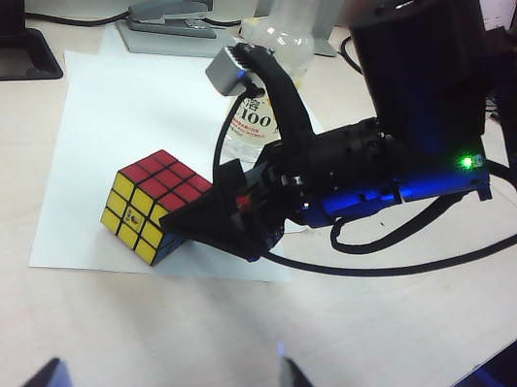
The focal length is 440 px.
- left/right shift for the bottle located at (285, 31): right 7 cm
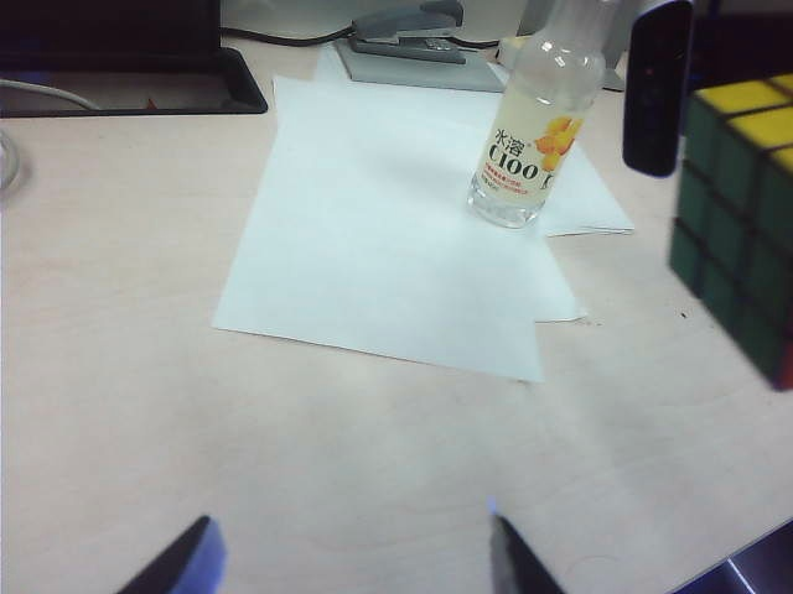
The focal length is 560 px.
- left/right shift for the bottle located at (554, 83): right 11 cm
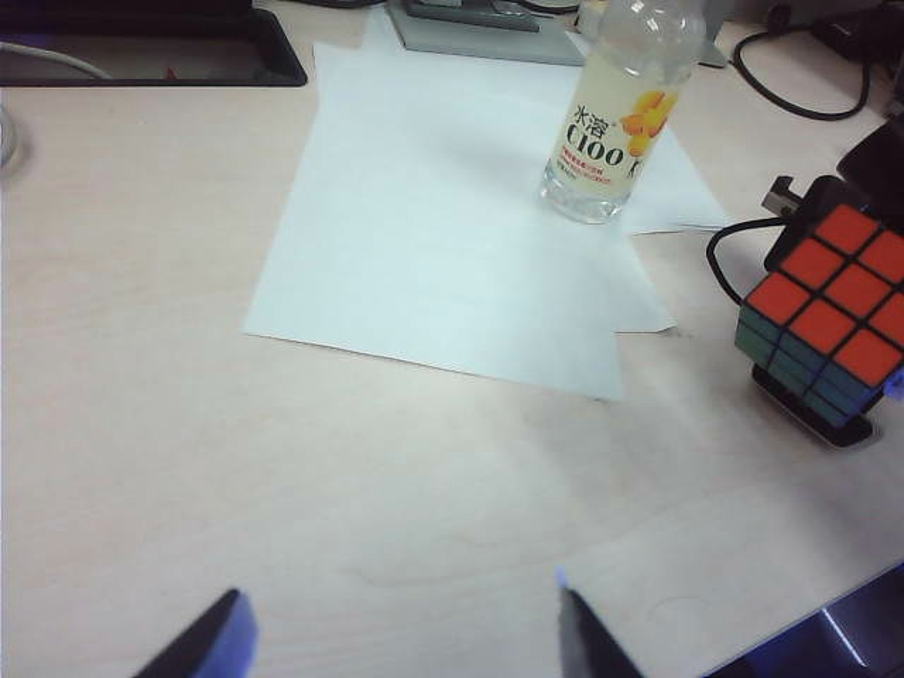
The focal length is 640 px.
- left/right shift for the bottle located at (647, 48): right 11 cm
